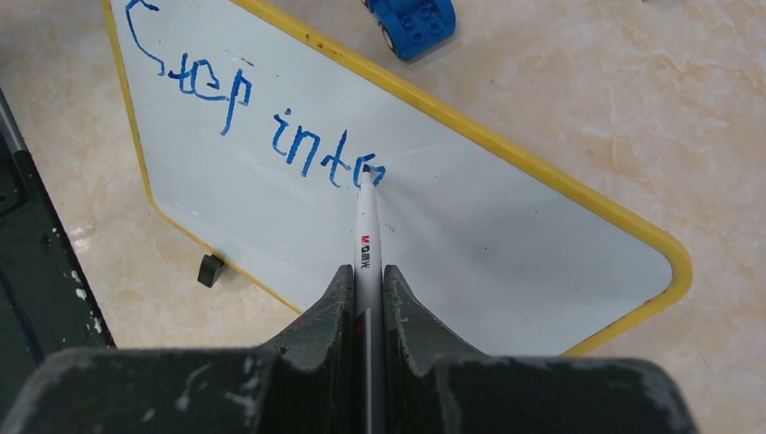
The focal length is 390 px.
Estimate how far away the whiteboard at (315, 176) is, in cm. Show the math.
True size ≈ 29.7 cm
Edges: (118, 63), (603, 340)
Size in the image = √((603 - 118)² + (340 - 63)²) = 559 px
Distance from the camera = focal length · true size / size in the image = 390 · 29.7 / 559 = 20.7 cm
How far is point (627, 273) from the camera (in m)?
0.151
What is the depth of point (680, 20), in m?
0.326
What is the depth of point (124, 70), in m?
0.225
